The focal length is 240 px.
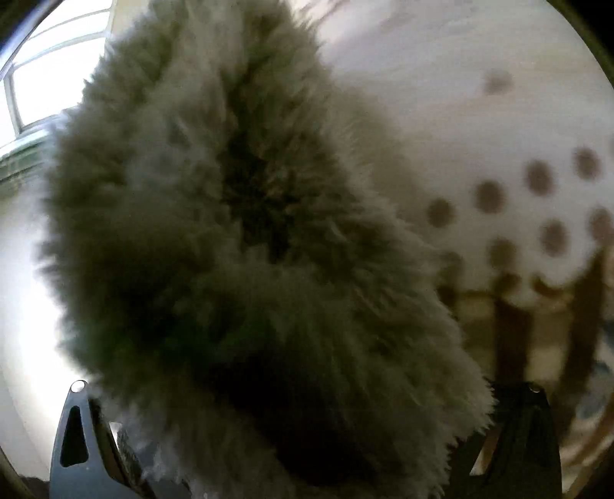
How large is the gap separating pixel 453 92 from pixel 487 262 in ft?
0.19

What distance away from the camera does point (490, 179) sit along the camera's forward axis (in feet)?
0.17

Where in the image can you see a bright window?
(50,58)

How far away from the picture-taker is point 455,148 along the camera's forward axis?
0.191 feet

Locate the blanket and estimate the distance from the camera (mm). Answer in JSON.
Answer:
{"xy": [480, 134], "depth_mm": 50}

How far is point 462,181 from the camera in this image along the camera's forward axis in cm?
6.0

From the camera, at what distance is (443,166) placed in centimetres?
6.3

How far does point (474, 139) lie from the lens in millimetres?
52

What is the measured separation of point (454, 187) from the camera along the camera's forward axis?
0.06 metres

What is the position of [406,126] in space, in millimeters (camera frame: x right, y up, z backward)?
(37, 49, -69)

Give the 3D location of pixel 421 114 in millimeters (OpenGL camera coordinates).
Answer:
(41, 52, -63)

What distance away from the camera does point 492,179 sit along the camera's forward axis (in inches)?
2.02

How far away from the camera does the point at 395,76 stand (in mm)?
65
